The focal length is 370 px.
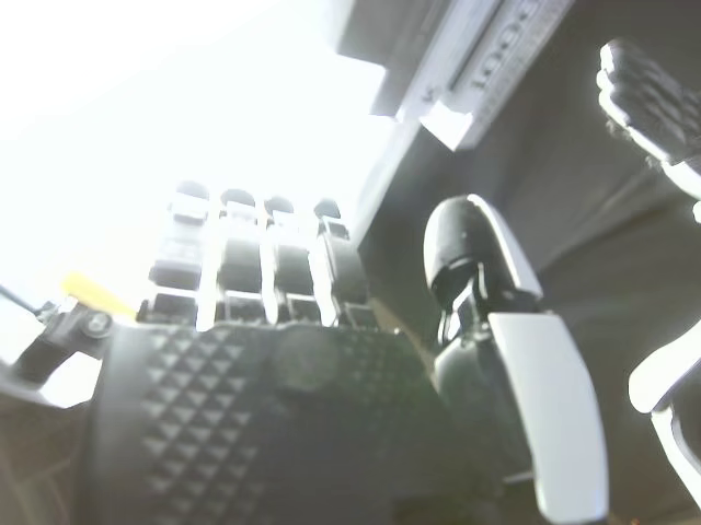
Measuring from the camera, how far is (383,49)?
0.188 m

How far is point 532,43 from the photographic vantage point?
9.90 inches

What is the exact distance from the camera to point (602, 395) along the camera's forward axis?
1104 millimetres

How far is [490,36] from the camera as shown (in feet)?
0.727

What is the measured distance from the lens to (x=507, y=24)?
222mm
